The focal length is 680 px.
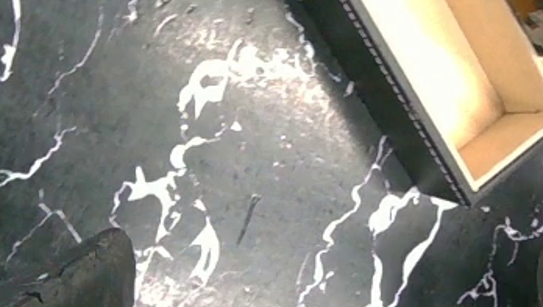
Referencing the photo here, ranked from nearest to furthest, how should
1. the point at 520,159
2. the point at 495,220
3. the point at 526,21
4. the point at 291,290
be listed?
the point at 526,21 → the point at 520,159 → the point at 291,290 → the point at 495,220

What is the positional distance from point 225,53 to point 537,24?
0.440 ft

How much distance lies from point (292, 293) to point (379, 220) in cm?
5.5

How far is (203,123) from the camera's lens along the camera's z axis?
0.303 meters

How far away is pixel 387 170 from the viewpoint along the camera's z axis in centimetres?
32.6

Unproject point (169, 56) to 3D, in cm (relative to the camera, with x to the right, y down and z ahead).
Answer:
(-4.3, -4.1, 29.7)

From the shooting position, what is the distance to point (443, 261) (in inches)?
13.29

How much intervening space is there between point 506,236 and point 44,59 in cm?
23.8

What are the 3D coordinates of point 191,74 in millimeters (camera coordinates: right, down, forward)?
(-34, -34, 300)

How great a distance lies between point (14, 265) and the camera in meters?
0.289

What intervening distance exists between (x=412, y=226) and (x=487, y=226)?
0.044 metres

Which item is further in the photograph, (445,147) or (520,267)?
(520,267)

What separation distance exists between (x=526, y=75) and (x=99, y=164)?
0.633ft

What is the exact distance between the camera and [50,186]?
29.0 cm

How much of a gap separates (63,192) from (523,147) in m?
0.199

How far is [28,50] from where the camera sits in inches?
11.17

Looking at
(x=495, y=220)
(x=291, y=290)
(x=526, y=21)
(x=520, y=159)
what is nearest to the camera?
(x=526, y=21)

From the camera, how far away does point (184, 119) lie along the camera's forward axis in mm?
301

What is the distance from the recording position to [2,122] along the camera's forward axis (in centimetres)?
28.3

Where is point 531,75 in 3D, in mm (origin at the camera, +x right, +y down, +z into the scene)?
(118, -35, 296)

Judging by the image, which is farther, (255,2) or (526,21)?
(255,2)

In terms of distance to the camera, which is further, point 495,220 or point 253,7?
point 495,220

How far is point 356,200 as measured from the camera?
323 mm
